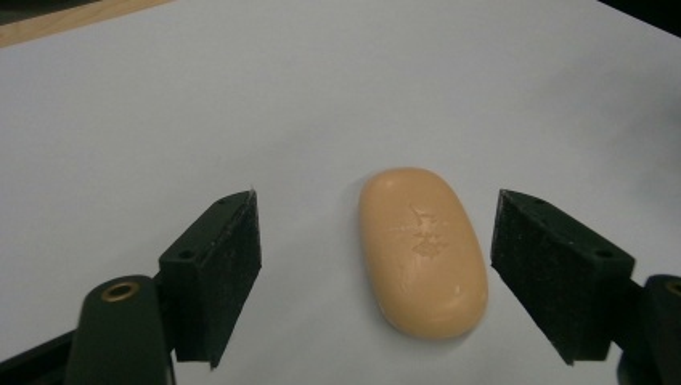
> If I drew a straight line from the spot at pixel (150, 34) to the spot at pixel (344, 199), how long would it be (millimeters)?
226
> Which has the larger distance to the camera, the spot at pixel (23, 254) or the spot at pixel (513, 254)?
spot at pixel (23, 254)
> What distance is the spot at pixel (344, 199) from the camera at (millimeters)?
206
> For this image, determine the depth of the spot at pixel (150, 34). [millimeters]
288
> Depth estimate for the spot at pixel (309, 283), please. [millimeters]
177
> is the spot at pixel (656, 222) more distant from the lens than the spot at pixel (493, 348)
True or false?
true
